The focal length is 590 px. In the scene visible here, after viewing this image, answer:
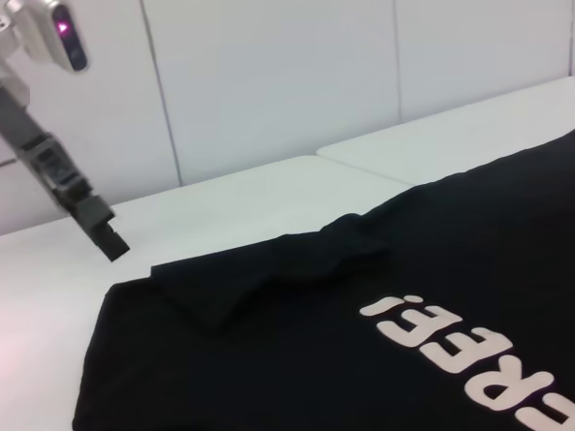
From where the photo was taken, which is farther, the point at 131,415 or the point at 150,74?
the point at 150,74

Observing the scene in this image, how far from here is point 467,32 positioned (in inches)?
39.53

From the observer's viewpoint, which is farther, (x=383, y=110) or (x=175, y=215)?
(x=383, y=110)

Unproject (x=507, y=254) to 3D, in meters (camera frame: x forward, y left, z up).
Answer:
(0.491, -0.182, -0.032)

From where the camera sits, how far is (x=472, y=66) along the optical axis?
3.382ft

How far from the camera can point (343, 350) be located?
38.6 centimetres

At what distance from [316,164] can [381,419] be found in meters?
0.548

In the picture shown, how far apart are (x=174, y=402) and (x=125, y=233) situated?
341mm

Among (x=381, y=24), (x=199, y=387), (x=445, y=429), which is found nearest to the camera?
(x=445, y=429)

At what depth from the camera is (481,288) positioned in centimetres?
44.3

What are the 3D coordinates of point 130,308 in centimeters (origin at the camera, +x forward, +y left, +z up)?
(47.5, 12.7, -7.5)

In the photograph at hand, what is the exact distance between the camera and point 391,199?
2.081 ft

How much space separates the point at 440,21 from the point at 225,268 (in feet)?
2.174

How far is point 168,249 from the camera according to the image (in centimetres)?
60.7

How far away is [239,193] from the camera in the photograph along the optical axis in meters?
0.757

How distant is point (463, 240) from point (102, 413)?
33.1cm

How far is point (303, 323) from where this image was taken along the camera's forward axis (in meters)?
0.424

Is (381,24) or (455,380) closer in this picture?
(455,380)

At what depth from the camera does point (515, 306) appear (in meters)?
0.414

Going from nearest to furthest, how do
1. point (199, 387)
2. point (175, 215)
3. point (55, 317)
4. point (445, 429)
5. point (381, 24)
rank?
1. point (445, 429)
2. point (199, 387)
3. point (55, 317)
4. point (175, 215)
5. point (381, 24)

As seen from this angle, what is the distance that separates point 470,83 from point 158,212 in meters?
0.619

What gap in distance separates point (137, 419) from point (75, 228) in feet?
1.347

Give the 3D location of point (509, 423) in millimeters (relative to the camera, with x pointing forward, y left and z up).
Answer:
(305, -114, -107)
